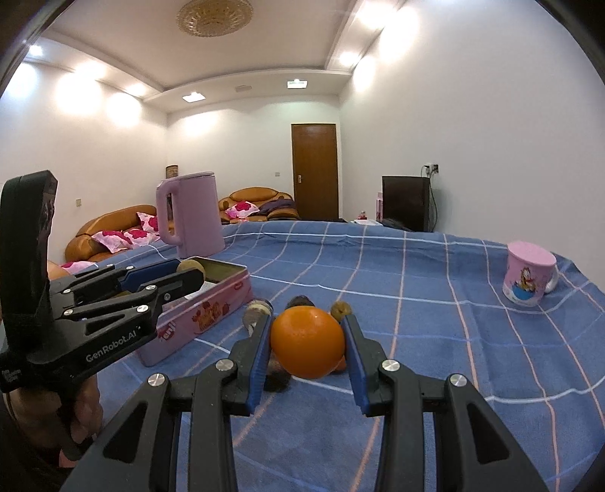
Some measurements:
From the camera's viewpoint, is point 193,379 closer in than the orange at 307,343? yes
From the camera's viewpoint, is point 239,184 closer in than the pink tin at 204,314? no
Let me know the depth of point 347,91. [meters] 3.242
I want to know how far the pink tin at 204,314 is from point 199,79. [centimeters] 427.9
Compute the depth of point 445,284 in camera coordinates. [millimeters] 346
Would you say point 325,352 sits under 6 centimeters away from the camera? no
